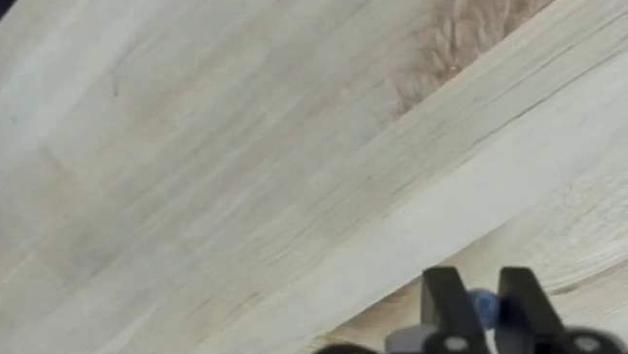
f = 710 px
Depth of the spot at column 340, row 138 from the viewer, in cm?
41.7
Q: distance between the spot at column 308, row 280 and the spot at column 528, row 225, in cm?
14.4
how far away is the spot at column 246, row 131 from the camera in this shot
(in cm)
43.3
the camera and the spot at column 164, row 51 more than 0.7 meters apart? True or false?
false
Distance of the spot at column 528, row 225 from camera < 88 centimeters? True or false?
true
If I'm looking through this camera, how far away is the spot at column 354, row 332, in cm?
46.2
